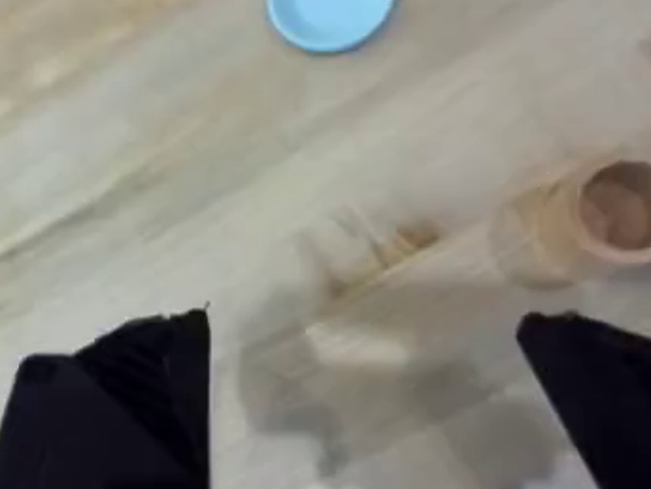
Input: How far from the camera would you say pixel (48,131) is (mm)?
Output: Roughly 456 millimetres.
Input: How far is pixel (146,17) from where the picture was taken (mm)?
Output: Roughly 463 millimetres.
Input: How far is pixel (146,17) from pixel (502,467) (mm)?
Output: Roughly 360 millimetres.
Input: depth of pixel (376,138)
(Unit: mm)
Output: Roughly 434 millimetres.
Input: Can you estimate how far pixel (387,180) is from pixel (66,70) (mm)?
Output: Roughly 233 millimetres.
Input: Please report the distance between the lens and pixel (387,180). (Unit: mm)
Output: Roughly 430 millimetres.
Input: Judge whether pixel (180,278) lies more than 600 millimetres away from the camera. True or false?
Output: False.
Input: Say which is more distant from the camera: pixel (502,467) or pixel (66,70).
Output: Pixel (66,70).
